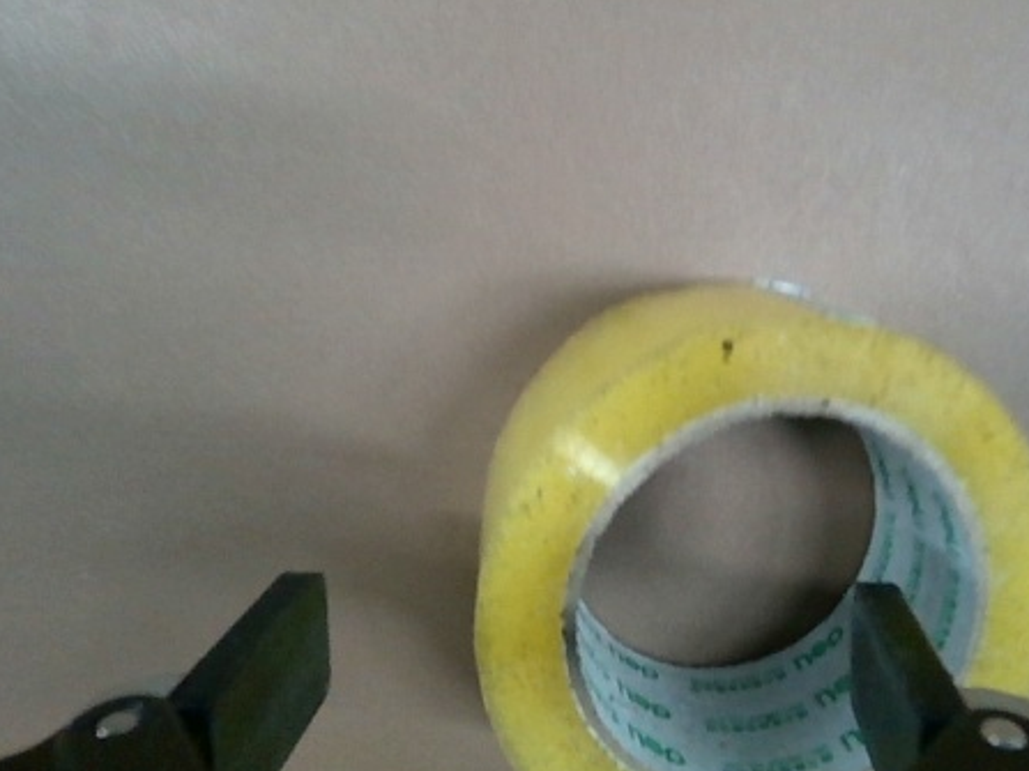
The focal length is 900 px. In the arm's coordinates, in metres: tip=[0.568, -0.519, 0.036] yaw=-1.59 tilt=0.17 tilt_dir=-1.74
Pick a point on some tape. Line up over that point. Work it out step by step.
Tape: pixel (627, 742)
Spot straight below the gripper: (591, 630)
Error right in the image ≈ 0.006 m
Error up in the image ≈ -0.025 m
Image right, in the arm's axes = (cos(yaw), sin(yaw)) = (cos(-1.59), sin(-1.59)) = (-0.019, -1.000)
Image up, in the arm's axes = (-sin(yaw), cos(yaw)) = (1.000, -0.019)
Move = error right × image right + error up × image up = 0.006 × (-0.019, -1.000) + (-0.025) × (1.000, -0.019) = (-0.025, -0.006) m
Target = tip + move = (0.568, -0.519) + (-0.025, -0.006) = (0.543, -0.525) m
Length of the move = √((-0.025)² + (-0.006)²) = 0.026 m
Lined up to begin with (within 0.02 m)? 0.026 ≥ 0.02, so no
